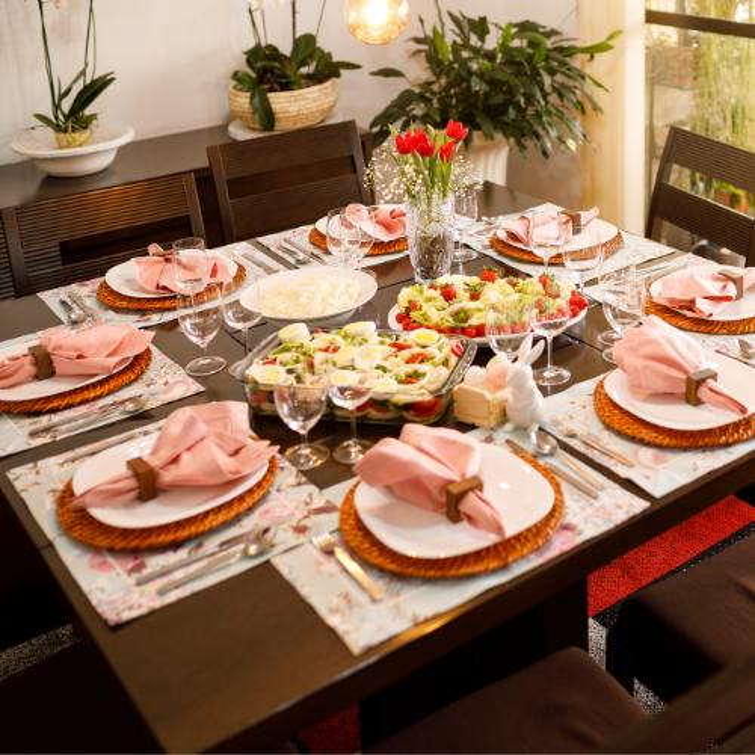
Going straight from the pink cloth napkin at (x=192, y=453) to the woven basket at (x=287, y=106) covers 2.2 meters.
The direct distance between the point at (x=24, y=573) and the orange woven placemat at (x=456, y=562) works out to 1.1 meters.
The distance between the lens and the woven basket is 4.5 meters.
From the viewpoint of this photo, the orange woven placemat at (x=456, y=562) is 2.2 meters away.
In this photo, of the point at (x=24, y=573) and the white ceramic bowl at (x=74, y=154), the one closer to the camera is the point at (x=24, y=573).
